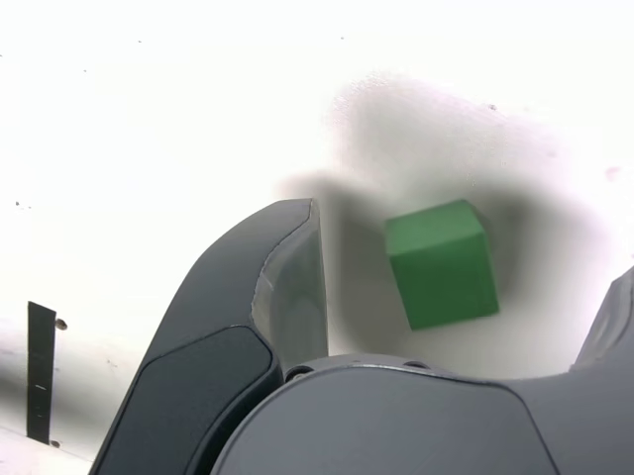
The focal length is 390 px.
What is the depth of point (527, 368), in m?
0.220
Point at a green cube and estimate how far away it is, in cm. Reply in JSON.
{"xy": [439, 254], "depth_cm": 15.9}
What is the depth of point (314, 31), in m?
0.164
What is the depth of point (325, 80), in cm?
17.1
